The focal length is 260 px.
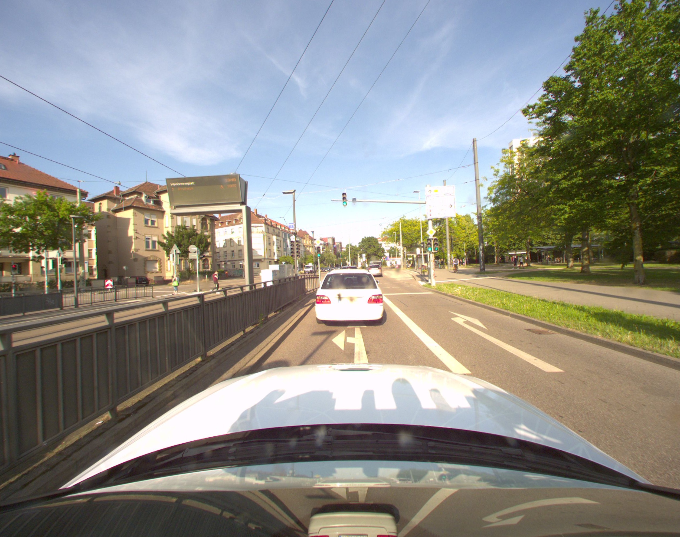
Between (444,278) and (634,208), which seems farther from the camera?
(444,278)

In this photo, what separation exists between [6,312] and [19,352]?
814 centimetres

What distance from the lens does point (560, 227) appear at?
13.2 m

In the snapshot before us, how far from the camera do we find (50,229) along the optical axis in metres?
26.1

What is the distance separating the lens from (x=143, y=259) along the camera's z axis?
4308 cm

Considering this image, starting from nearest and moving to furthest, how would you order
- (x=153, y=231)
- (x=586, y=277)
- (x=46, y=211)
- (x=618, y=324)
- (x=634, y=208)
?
1. (x=618, y=324)
2. (x=634, y=208)
3. (x=586, y=277)
4. (x=46, y=211)
5. (x=153, y=231)

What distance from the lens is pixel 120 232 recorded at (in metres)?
43.4

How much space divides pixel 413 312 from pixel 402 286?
9.91 metres

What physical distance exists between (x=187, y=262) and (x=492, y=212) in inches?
1894

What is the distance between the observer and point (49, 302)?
12.5 meters

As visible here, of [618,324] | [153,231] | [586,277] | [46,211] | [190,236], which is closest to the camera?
[618,324]

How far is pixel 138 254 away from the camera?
140 ft

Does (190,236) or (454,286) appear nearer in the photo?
(454,286)

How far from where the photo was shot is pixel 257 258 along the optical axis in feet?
238

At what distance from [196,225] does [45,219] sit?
83.2ft

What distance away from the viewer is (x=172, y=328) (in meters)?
3.21

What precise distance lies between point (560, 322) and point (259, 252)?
72718 mm

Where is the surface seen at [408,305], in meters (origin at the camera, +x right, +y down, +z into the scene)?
(2.58, 1.38, 9.91)

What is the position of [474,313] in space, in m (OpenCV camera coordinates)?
(4.21, 1.38, 8.14)

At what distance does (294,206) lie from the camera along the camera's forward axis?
1136cm

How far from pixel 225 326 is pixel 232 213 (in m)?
2.86

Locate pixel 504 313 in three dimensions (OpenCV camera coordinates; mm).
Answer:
(4893, 1330, 7737)

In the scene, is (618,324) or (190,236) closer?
(618,324)
